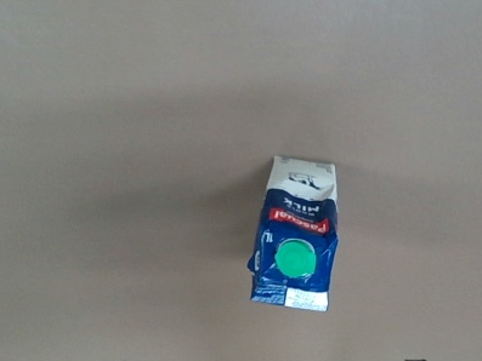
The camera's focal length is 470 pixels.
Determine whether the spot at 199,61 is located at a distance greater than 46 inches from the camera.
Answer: No.
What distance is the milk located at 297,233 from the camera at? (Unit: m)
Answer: Its depth is about 0.405 metres.
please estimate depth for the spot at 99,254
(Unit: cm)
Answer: The camera is 64.6 centimetres from the spot at 99,254.
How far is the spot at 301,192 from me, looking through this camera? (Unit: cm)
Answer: 48.1 centimetres from the camera.
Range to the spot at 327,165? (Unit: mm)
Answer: I'd estimate 564 millimetres.
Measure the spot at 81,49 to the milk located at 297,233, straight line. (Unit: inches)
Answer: Just about 13.4 inches.
